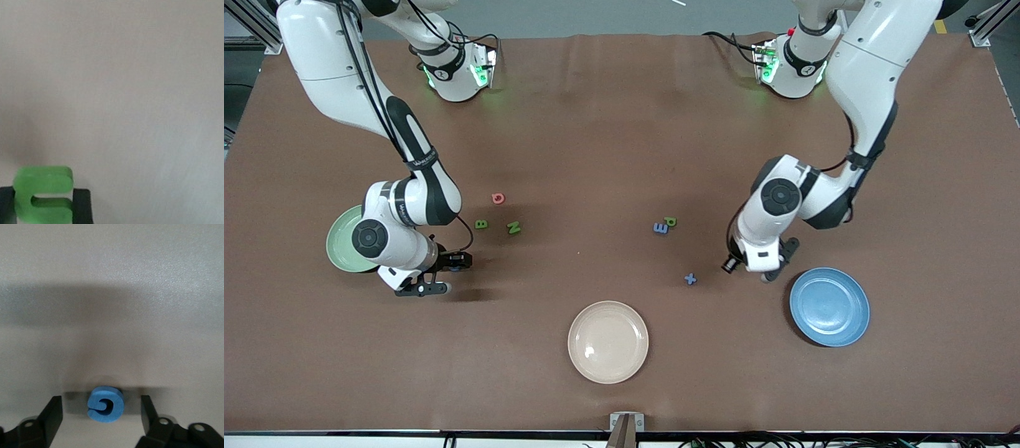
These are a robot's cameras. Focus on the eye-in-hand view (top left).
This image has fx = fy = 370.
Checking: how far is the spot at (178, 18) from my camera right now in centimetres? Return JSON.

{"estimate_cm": 19.2}

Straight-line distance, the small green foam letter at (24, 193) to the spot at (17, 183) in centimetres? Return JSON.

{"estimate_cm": 0.5}

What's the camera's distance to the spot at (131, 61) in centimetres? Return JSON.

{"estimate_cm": 19.2}

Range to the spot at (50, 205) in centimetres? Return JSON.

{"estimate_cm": 15.1}

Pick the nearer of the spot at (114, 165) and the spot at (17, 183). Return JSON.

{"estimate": "spot at (17, 183)"}

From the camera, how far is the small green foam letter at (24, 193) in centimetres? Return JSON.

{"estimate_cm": 14.8}

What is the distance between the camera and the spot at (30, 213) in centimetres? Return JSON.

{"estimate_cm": 15.0}

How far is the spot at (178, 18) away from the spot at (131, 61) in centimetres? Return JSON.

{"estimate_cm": 3.2}

